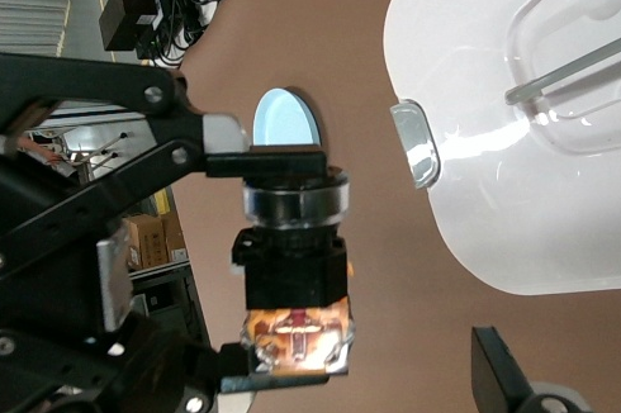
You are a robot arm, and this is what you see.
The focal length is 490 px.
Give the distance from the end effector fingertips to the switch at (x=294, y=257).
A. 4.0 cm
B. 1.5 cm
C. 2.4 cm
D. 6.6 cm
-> A
